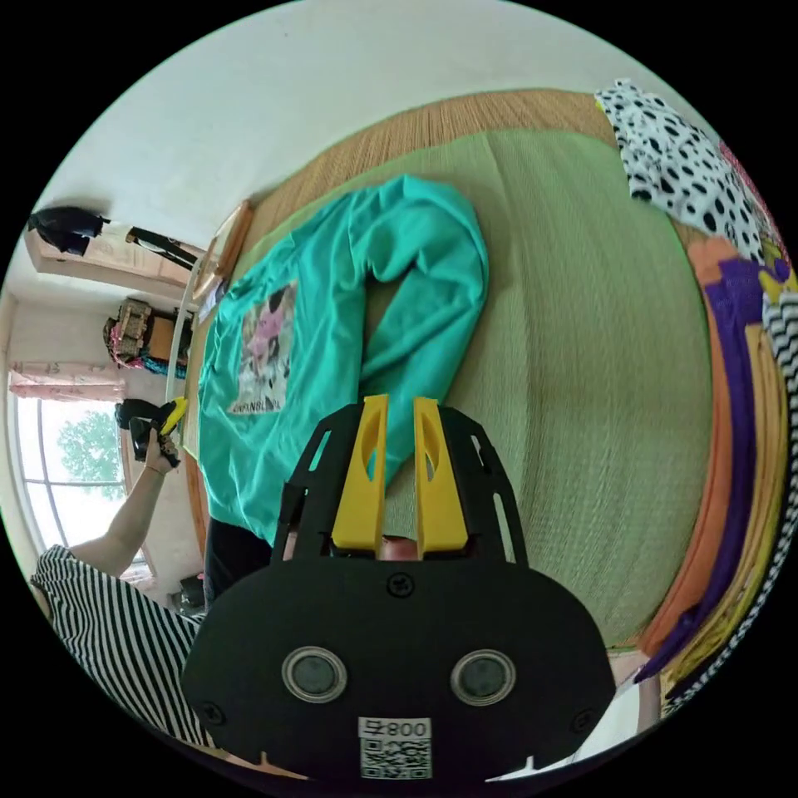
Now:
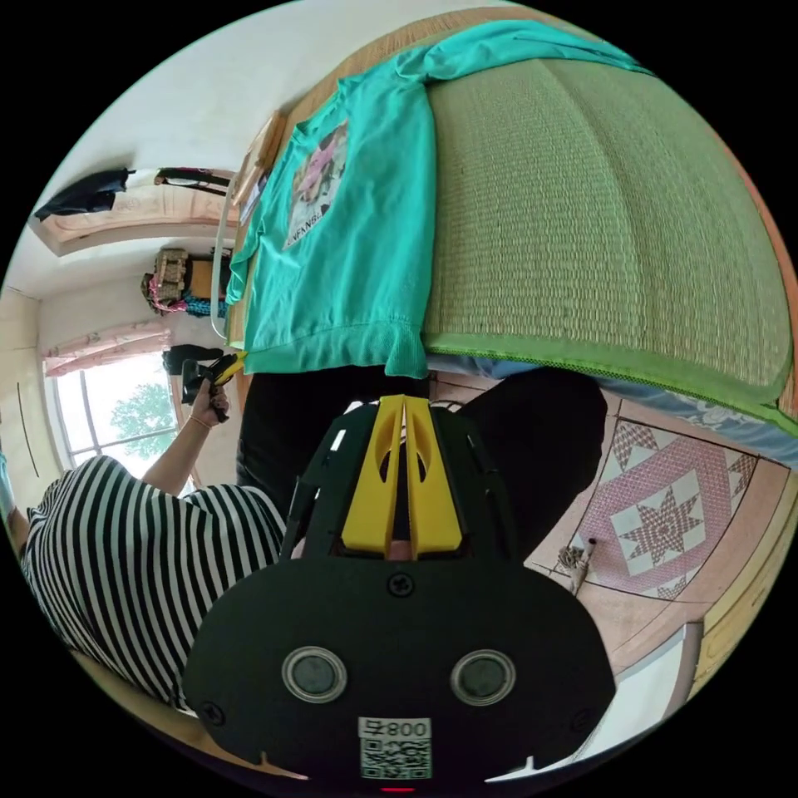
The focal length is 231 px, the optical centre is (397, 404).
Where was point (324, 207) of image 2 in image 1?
[269, 401]
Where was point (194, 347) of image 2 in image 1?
[145, 403]
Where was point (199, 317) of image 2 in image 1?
[154, 373]
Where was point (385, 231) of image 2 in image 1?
hidden
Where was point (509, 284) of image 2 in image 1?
hidden
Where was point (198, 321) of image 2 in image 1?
[152, 377]
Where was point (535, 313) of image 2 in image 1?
hidden
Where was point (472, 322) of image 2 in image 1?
hidden
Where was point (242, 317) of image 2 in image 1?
[195, 432]
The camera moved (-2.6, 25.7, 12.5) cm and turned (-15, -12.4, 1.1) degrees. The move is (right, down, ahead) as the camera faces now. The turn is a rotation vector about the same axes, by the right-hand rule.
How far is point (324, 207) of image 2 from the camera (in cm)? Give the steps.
In image 1: (269, 401)
Lens distortion: too large to triangulate
Depth ≈ 33.2 cm
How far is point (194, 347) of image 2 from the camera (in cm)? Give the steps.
In image 1: (145, 403)
Lens distortion: too large to triangulate
Depth ≈ 251.3 cm
